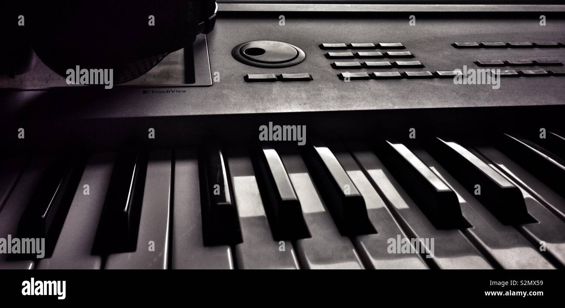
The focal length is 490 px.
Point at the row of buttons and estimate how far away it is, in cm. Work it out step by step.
Position in the image: (377, 64)
Edges: (331, 65), (423, 64)
Size in the image = √((423 - 331)² + (65 - 64)²) = 92 px
Real size ≈ 5.2 cm
Distance = focal length · real size / size in the image = 490 · 5.2 / 92 = 27.7 cm
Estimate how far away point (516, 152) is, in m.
0.246
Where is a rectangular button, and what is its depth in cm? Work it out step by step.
Position in the image: (295, 77)
Edges: (278, 77), (311, 77)
Size in the image = 311 - 278 = 33 px
Real size ≈ 1.8 cm
Distance = focal length · real size / size in the image = 490 · 1.8 / 33 = 26.7 cm
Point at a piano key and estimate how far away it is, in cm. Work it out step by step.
Position in the image: (418, 221)
Edges: (352, 152), (490, 268)
Size in the image = √((490 - 352)² + (268 - 152)²) = 180 px
Real size ≈ 7.2 cm
Distance = focal length · real size / size in the image = 490 · 7.2 / 180 = 19.6 cm
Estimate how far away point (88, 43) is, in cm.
22.5
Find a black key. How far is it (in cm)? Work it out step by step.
Position in the image: (122, 204)
Edges: (111, 253), (134, 150)
Size in the image = √((134 - 111)² + (253 - 150)²) = 106 px
Real size ≈ 4.1 cm
Distance = focal length · real size / size in the image = 490 · 4.1 / 106 = 19.0 cm
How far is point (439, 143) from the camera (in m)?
0.249
